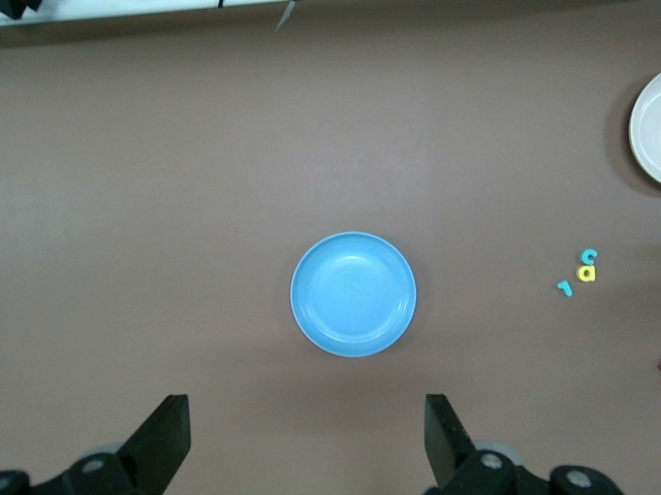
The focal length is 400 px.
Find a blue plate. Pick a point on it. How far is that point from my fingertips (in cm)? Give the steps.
Where the fingertips would meet: pixel (308, 403), depth: about 16.4 cm
Blue plate: pixel (352, 283), depth: about 64.4 cm
Ahead = object depth - fingertip depth = 64.4 - 16.4 = 48.0 cm
Right of the fingertips: about 4.1 cm
Down from the fingertips: about -1.2 cm
Straight-line distance = sqrt(ahead^2 + right^2 + down^2) = sqrt(48.0^2 + 4.1^2 + (-1.2)^2) = 48.2 cm
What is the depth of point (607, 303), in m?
0.637
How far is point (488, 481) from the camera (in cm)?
9.6
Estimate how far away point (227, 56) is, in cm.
65.1
